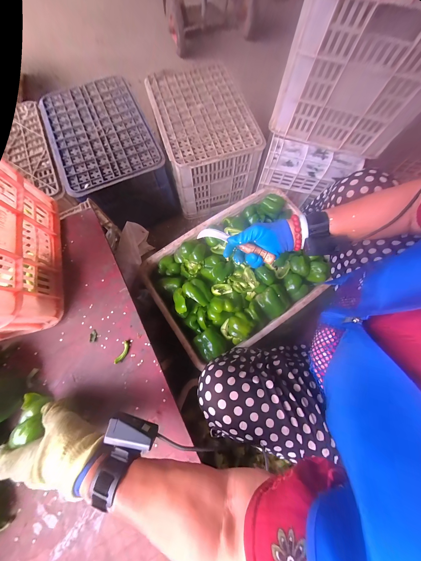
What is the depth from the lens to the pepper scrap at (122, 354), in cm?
38.1
